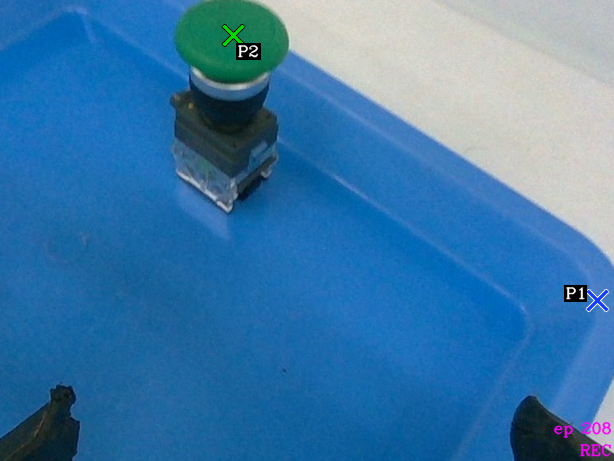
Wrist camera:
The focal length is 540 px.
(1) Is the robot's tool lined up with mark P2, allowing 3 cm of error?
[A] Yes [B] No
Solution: [B]
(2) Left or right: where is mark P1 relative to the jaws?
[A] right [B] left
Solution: [A]
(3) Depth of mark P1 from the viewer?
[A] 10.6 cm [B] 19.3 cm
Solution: [B]
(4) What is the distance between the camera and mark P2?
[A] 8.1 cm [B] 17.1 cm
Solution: [B]
